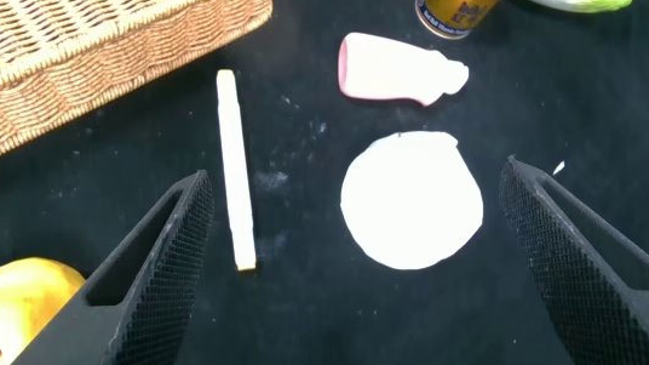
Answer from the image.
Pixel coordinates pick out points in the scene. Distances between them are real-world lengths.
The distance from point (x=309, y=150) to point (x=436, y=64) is fourteen centimetres.
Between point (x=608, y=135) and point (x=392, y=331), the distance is thirty-two centimetres.
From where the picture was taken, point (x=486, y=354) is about thirty centimetres away.
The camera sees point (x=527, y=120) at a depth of thirty-eight centimetres.
